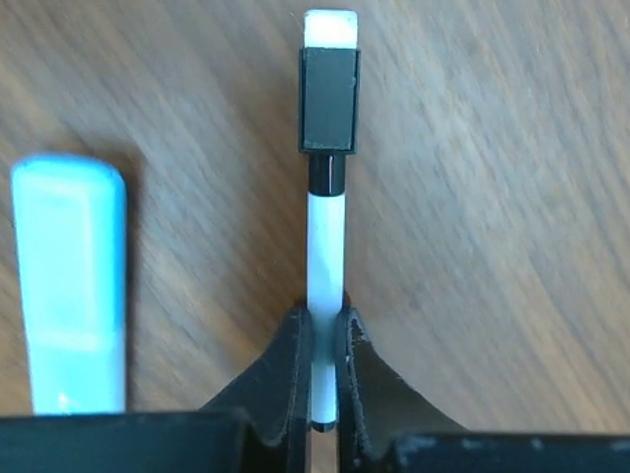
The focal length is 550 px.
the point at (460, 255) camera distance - 14.6 centimeters
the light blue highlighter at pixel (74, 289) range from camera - 12.7 centimeters
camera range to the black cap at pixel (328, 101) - 11.5 centimeters
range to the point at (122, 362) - 14.1 centimeters
